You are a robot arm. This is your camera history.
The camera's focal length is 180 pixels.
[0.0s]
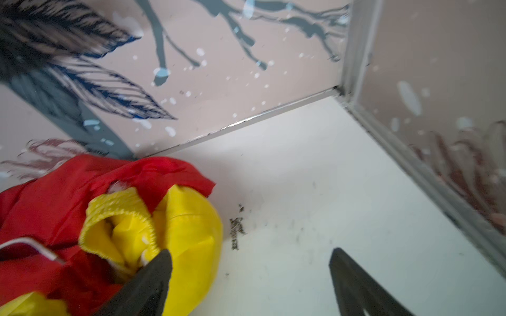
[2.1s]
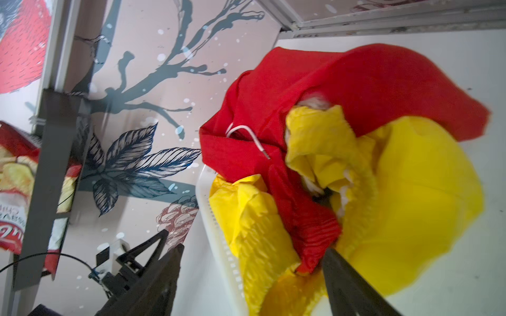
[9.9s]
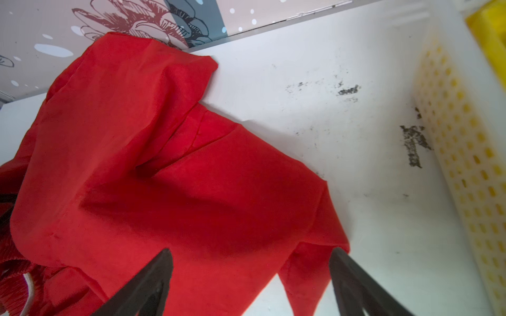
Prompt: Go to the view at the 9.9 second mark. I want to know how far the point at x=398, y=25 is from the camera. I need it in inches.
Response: Approximately 9.7 inches.

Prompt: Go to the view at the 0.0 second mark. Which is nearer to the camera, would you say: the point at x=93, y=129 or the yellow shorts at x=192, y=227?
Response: The yellow shorts at x=192, y=227 is in front.

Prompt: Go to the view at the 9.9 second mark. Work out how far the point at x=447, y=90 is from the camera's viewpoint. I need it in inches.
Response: Its depth is about 5.5 inches.

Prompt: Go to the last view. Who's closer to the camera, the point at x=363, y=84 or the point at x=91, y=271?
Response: The point at x=91, y=271 sits closer.

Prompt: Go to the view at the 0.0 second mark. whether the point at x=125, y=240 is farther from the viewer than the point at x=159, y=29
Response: no

